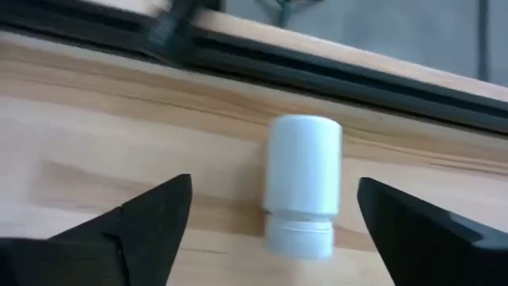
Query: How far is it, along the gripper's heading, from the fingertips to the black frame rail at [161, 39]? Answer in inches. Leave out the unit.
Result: 2.1
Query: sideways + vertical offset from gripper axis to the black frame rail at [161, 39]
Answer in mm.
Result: 61 left / 62 up
